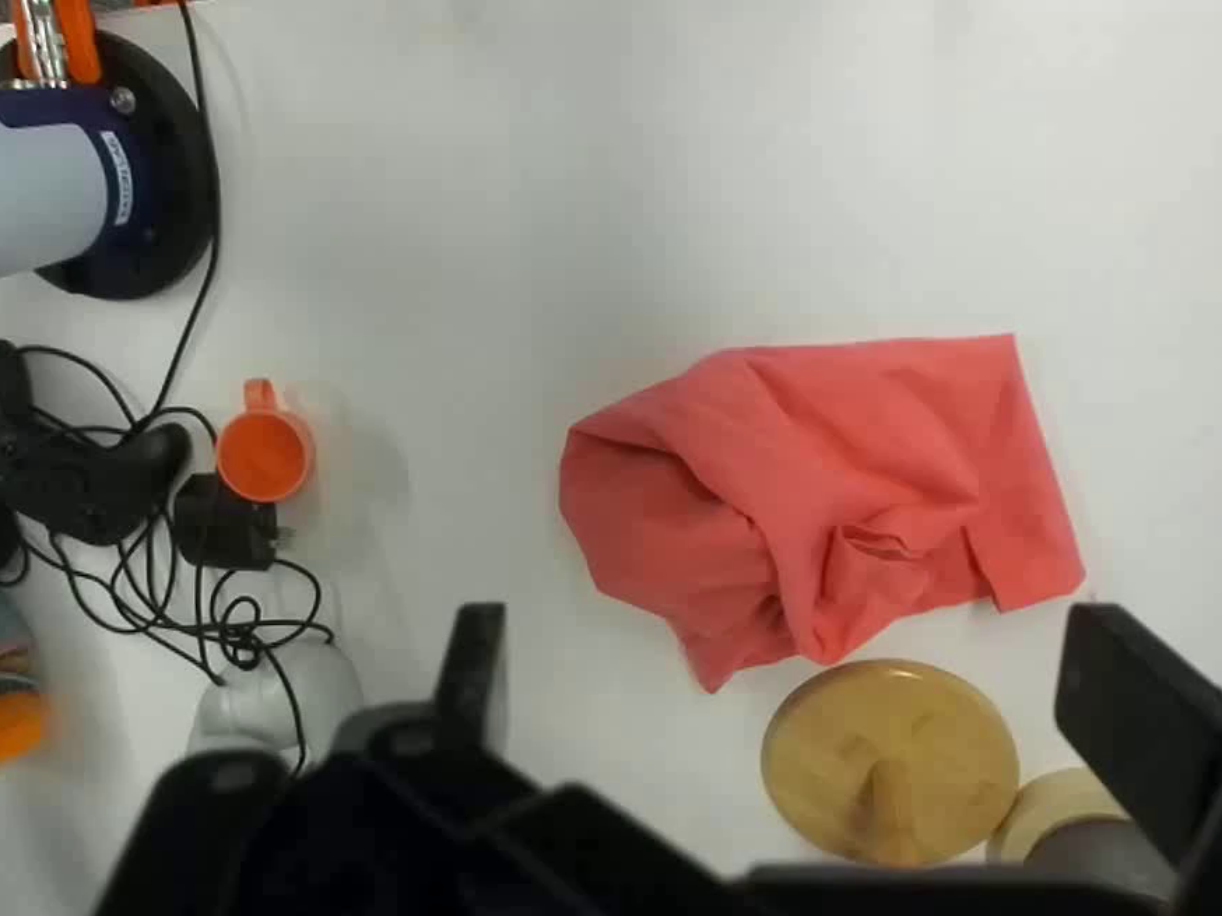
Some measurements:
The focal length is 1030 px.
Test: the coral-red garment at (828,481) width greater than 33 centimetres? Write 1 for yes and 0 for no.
0
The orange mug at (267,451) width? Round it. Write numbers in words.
Six centimetres
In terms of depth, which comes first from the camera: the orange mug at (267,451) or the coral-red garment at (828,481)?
The coral-red garment
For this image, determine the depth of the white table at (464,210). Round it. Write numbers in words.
Sixty-one centimetres
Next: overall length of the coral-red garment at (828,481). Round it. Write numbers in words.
Twenty-seven centimetres
